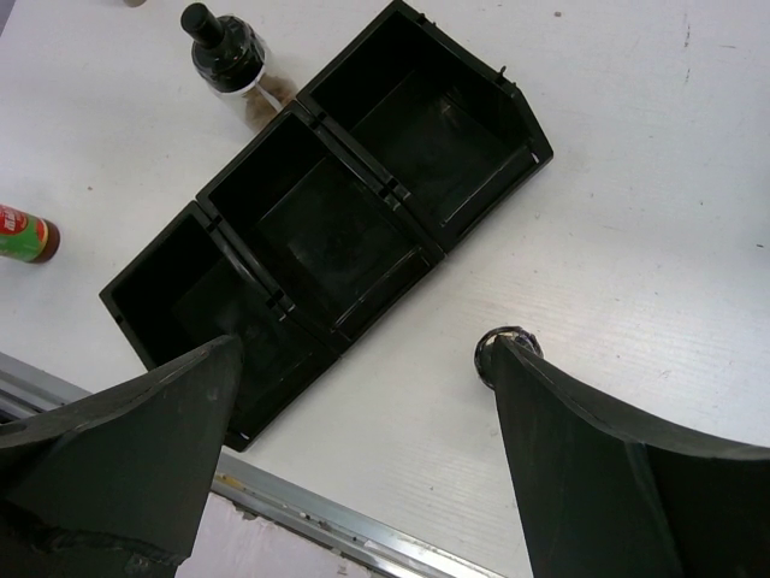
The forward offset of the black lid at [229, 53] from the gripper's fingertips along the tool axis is thirty-one centimetres.
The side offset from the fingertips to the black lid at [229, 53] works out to twelve centimetres left.
